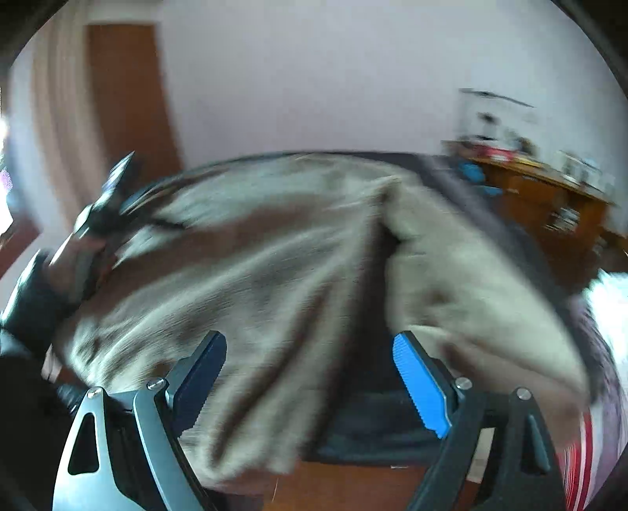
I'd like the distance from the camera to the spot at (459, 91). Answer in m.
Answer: I'd estimate 1.067 m.
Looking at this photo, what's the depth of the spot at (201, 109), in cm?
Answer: Roughly 141.5 cm from the viewpoint.
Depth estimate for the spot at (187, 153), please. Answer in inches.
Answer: The spot at (187, 153) sits about 65.4 in away.
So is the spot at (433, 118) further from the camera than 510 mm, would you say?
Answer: Yes
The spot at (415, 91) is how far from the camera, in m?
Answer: About 1.163 m.
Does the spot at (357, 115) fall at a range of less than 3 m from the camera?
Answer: Yes
